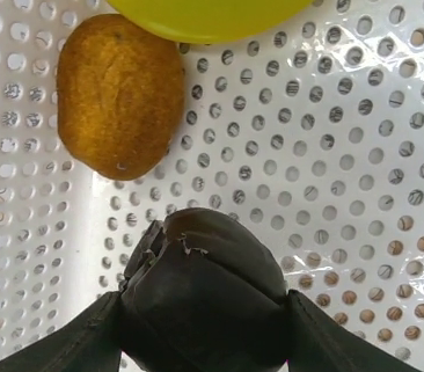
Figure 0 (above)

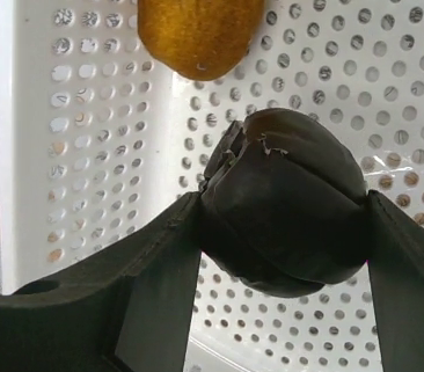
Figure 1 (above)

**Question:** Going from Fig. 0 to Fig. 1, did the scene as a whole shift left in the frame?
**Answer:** no

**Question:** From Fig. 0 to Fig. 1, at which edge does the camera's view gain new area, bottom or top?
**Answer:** bottom

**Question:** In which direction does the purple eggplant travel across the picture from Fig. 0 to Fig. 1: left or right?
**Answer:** right

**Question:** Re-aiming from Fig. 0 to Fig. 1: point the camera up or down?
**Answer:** down

